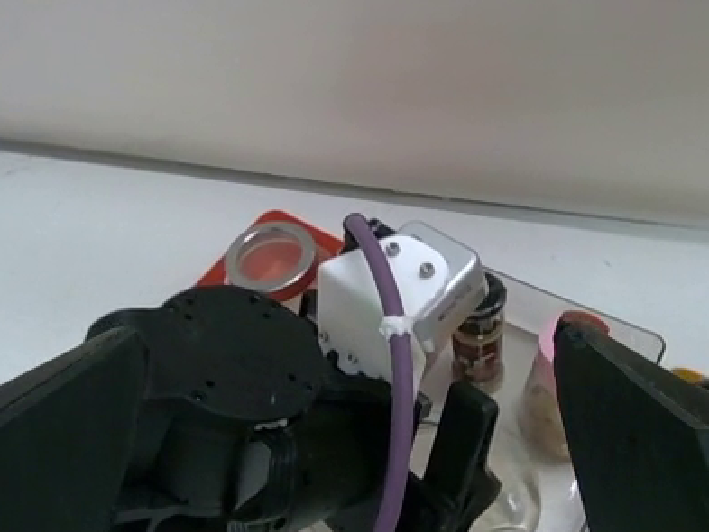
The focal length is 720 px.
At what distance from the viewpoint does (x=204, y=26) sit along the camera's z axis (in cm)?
63.2

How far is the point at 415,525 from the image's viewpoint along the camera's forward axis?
0.32 m

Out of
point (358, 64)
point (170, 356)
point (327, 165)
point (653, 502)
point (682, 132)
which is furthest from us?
point (327, 165)

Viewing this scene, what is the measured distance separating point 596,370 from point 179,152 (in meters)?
0.71

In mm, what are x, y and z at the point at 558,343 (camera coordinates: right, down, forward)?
(42, 16, 146)

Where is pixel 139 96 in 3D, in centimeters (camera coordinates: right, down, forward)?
(-21.9, -17.4, 72.9)

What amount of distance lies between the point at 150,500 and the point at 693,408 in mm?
184

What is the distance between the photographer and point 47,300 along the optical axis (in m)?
0.68

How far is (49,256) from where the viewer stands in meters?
0.71

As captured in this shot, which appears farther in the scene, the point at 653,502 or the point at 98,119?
the point at 98,119

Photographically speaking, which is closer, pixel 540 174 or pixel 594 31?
pixel 594 31

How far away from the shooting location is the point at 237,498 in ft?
0.79

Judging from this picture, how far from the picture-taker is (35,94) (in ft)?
2.54

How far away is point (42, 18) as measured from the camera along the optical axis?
0.69 m

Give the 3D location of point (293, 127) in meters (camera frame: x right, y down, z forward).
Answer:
(-0.060, -0.136, 0.694)

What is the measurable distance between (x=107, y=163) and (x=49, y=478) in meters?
0.74

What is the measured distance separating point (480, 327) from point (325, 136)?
0.29 meters

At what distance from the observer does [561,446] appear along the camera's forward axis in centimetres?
49.9

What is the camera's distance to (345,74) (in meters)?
0.63

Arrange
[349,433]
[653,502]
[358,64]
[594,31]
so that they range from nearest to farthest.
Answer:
1. [653,502]
2. [349,433]
3. [594,31]
4. [358,64]

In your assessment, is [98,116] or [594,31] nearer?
[594,31]

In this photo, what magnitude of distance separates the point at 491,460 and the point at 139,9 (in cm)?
49.0

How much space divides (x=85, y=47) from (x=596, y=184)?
0.51 metres
